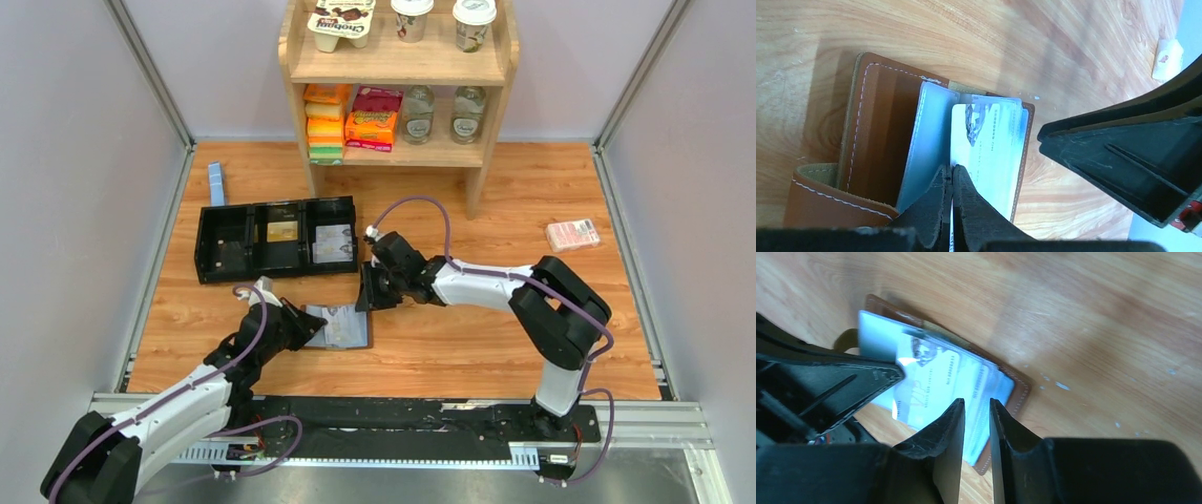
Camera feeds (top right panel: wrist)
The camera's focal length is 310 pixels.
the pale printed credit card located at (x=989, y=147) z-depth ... 17.6 centimetres.
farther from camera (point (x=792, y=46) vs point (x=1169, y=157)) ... Point (x=1169, y=157).
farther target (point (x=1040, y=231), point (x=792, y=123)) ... Point (x=1040, y=231).
